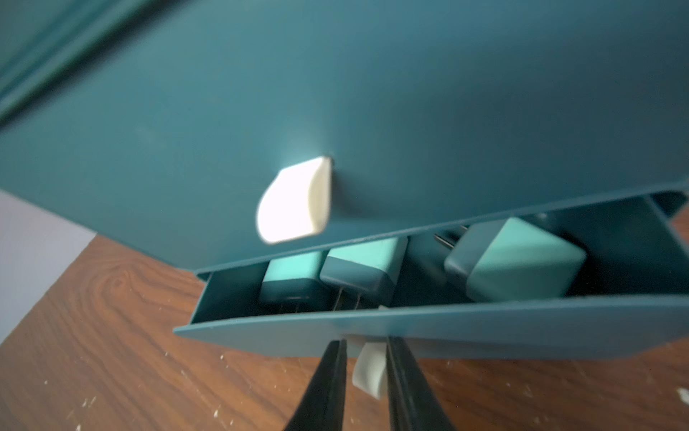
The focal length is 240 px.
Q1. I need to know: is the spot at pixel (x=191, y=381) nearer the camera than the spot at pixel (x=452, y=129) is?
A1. No.

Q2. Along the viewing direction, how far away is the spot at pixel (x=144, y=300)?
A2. Roughly 25.5 cm from the viewpoint.

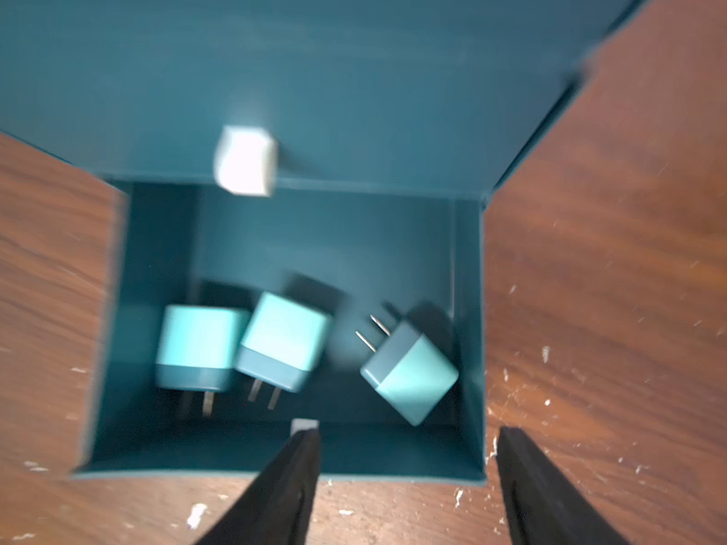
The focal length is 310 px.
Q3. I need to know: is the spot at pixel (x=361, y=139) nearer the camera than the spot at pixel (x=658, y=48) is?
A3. Yes.

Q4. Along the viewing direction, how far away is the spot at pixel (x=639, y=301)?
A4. Roughly 20.6 cm from the viewpoint.

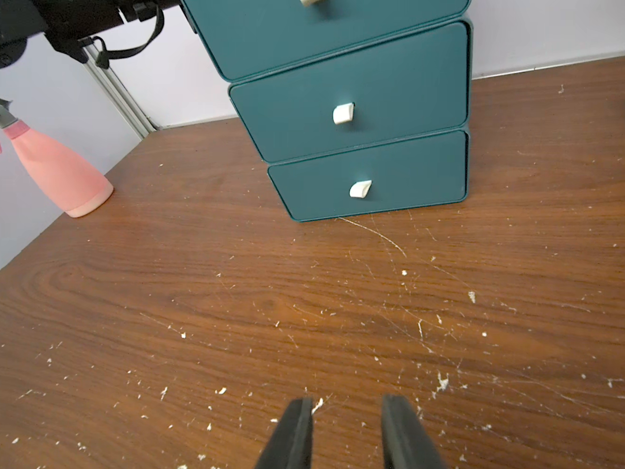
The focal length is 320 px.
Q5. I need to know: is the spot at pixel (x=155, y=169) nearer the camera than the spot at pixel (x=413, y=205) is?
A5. No.

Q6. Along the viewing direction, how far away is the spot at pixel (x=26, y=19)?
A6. Roughly 21.9 cm from the viewpoint.

